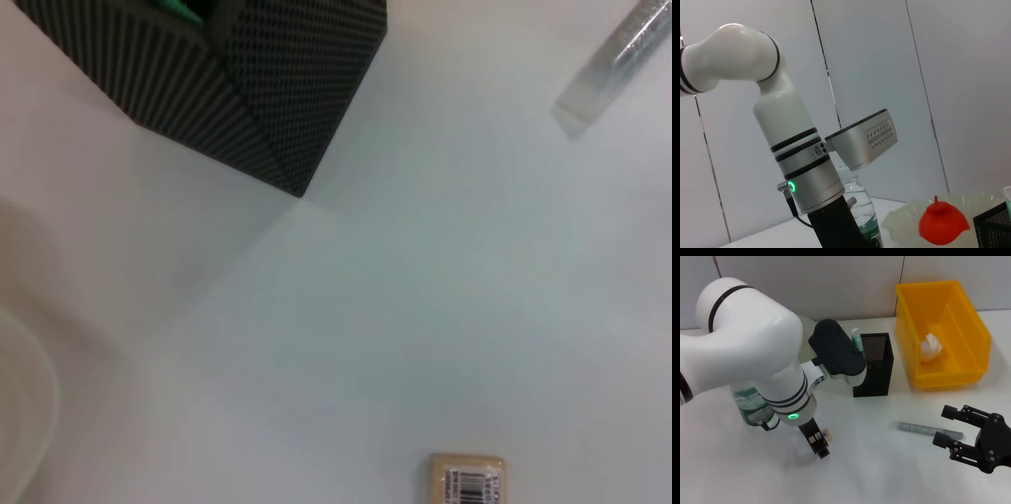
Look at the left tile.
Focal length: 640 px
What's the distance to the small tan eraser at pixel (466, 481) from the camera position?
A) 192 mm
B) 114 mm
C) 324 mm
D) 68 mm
A
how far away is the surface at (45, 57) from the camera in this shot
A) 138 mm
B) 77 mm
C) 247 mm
C
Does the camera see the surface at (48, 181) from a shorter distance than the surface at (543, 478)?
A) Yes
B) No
B
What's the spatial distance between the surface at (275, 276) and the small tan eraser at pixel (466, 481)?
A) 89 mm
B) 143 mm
A
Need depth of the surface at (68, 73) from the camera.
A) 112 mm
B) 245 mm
B
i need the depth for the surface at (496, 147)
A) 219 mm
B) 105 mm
A
